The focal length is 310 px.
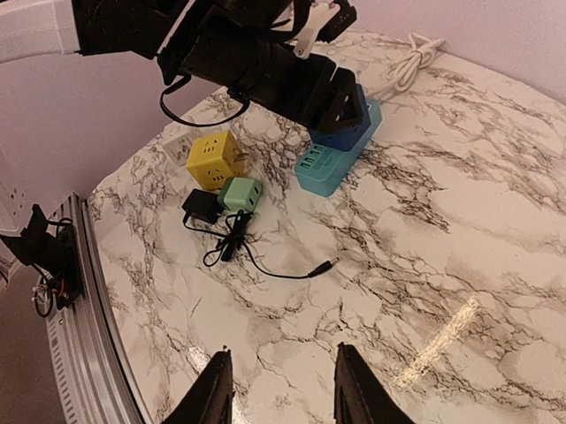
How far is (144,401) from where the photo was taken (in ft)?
0.934

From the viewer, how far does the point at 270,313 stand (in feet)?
1.000

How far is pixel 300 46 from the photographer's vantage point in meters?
0.251

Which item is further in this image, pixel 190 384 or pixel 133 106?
pixel 133 106

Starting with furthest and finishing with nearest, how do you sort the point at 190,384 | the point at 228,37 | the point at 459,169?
the point at 459,169 > the point at 190,384 > the point at 228,37

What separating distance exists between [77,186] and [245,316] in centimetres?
58.2

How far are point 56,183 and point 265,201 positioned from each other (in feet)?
1.827

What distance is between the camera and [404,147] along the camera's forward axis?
36.5cm

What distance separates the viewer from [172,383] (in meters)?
0.290

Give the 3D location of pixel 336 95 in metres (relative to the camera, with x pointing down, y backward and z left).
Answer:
(-0.103, -0.261, -0.055)

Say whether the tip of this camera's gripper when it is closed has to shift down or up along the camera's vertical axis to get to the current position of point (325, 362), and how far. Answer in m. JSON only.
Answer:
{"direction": "down", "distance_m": 0.090}

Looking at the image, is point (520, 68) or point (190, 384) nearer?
point (190, 384)

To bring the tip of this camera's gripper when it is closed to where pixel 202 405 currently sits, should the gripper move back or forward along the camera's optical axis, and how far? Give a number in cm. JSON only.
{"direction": "back", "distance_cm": 3.2}

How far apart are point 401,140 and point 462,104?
0.123 m

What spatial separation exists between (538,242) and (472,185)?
0.101m

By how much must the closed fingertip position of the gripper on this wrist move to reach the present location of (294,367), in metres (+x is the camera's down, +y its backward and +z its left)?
(0.097, -0.169, -0.017)

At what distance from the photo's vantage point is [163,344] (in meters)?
0.322

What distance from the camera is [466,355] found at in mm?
212

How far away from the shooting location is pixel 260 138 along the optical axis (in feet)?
1.552

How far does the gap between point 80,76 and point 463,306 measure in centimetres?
74.9

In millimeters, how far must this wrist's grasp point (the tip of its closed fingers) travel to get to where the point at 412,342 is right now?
201

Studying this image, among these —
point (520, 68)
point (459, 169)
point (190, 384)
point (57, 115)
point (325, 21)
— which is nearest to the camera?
point (325, 21)

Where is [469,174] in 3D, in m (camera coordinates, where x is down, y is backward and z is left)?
(-0.041, -0.309, -0.228)

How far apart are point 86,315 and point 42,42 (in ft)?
1.274

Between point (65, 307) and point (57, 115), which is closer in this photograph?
point (65, 307)

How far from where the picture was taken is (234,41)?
0.209 meters

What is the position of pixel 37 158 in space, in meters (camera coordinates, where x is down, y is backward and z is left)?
(-0.117, -0.544, 0.544)
